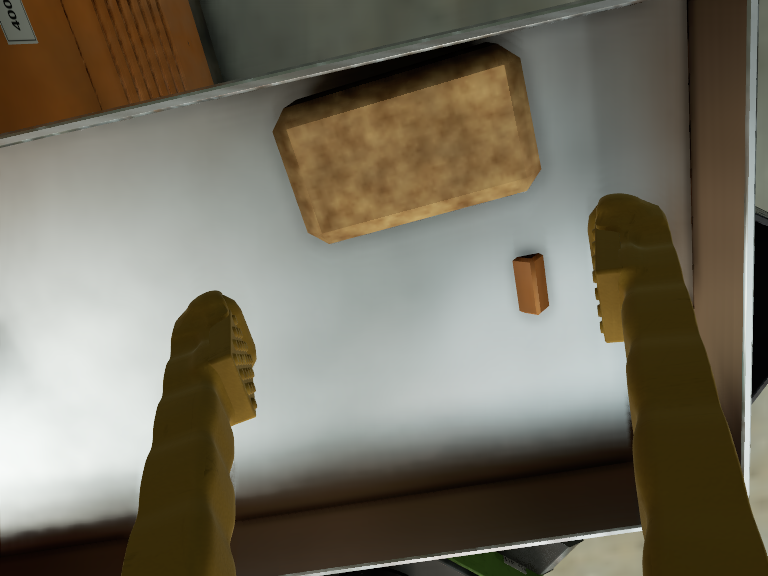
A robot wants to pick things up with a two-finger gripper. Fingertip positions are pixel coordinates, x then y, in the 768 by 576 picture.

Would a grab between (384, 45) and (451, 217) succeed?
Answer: Yes

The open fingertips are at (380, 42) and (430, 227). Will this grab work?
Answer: Yes

